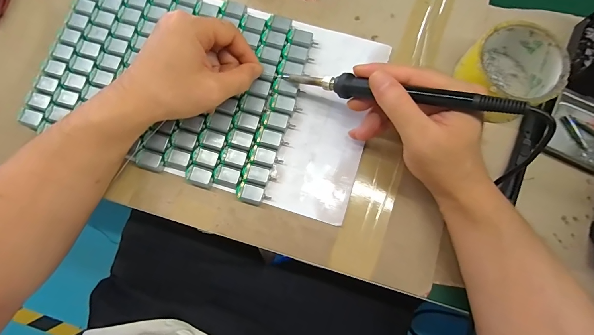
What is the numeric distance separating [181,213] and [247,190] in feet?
0.245

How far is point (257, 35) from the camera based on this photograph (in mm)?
327

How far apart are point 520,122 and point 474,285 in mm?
184

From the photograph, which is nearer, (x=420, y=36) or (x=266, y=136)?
(x=266, y=136)

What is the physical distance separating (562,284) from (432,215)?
10.5 centimetres

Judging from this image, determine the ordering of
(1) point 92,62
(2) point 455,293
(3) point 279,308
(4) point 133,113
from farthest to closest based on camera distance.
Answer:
(3) point 279,308, (1) point 92,62, (2) point 455,293, (4) point 133,113

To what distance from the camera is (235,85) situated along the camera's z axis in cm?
26.5

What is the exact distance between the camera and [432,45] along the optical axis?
1.105 ft

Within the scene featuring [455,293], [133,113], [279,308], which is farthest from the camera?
[279,308]

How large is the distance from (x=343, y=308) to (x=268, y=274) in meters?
0.121

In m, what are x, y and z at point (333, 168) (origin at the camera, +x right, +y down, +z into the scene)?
(0.038, 0.001, 0.310)

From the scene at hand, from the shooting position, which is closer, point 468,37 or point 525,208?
point 525,208

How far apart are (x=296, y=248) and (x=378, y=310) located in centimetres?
22.8

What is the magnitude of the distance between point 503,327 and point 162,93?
1.075ft

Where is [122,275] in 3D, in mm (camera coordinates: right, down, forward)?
(-253, 156, 433)

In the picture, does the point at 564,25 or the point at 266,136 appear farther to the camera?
the point at 564,25

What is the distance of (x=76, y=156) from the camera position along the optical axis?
24.6cm

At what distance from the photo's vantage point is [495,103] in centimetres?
20.9

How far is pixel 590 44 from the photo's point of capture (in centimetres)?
33.3

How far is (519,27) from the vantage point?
29.0 centimetres

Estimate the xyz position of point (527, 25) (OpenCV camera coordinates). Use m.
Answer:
(0.222, -0.137, 0.288)

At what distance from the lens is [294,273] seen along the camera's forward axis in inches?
17.65

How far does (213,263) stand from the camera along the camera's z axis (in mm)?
432
